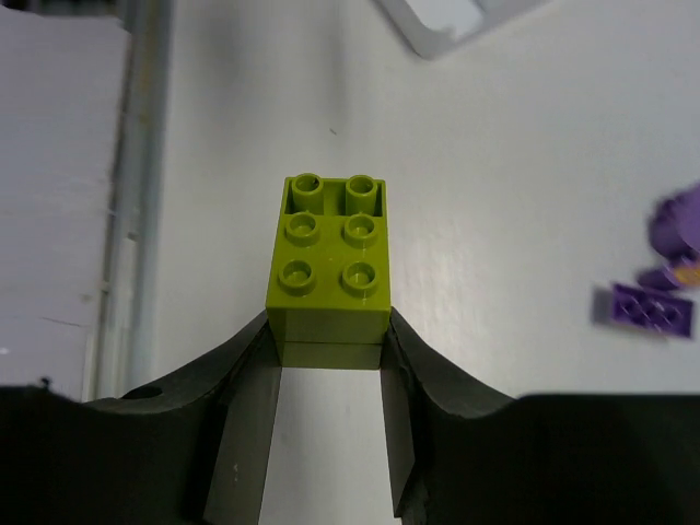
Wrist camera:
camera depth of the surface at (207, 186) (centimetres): 37
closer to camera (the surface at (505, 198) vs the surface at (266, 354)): surface at (266, 354)
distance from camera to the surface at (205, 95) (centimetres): 39
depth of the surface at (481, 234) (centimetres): 36
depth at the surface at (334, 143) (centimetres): 38
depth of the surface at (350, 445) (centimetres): 33
